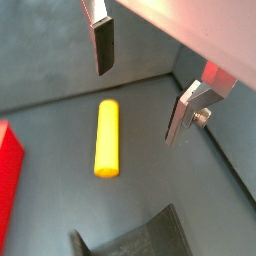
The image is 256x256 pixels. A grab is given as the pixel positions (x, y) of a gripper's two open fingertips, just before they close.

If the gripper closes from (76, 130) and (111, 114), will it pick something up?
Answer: No

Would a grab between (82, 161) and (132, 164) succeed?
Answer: Yes

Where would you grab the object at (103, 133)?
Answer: [[91, 139], [124, 138]]

